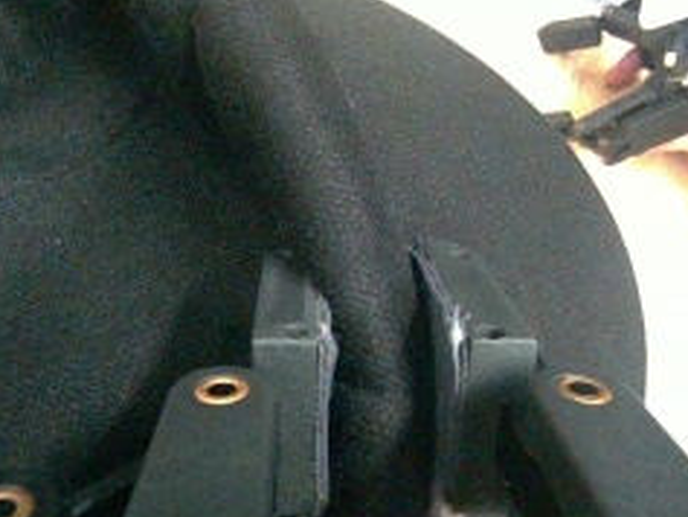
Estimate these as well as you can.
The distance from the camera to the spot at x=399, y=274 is 9.3 cm.
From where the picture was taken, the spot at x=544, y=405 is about 7.2 cm away.
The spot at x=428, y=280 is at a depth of 9.4 cm.
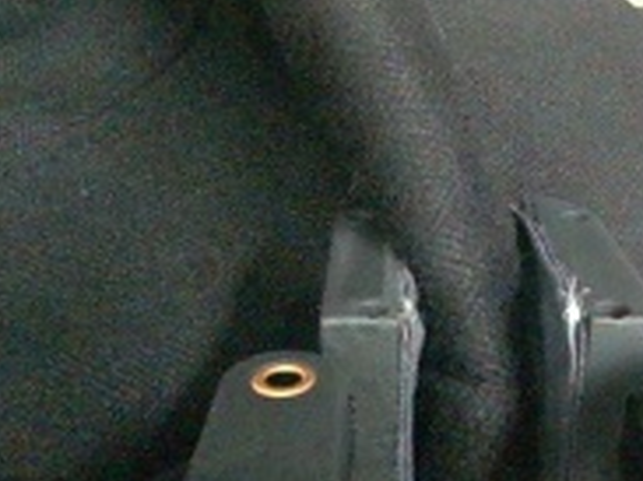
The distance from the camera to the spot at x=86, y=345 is 11.7 cm.
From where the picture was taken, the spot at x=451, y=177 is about 8.8 cm away.
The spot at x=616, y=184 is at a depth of 15.1 cm.
